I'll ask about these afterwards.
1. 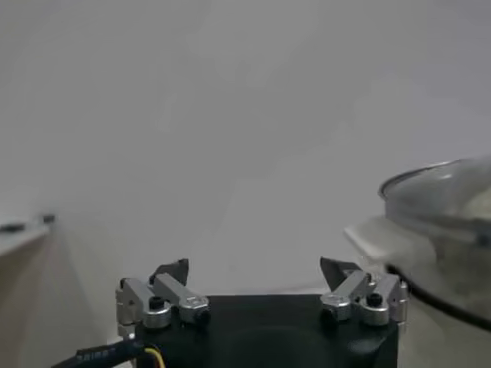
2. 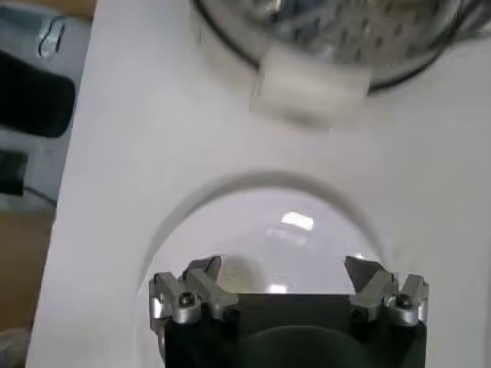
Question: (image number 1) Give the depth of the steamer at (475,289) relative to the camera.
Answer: 8.3 in

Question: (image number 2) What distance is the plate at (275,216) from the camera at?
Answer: 16.3 in

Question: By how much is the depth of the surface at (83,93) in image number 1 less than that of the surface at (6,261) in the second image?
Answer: 20.5 in

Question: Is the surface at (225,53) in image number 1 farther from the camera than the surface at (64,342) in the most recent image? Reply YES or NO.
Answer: YES

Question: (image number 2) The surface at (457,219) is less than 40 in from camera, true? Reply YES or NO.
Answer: YES

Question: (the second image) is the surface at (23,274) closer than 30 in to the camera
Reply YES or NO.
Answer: NO

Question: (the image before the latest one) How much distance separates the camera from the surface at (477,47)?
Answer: 22.7 in

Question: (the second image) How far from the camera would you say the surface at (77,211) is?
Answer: 16.5 in

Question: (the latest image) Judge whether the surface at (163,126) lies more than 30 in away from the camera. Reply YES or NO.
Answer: NO

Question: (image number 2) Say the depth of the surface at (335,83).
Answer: 9.4 in

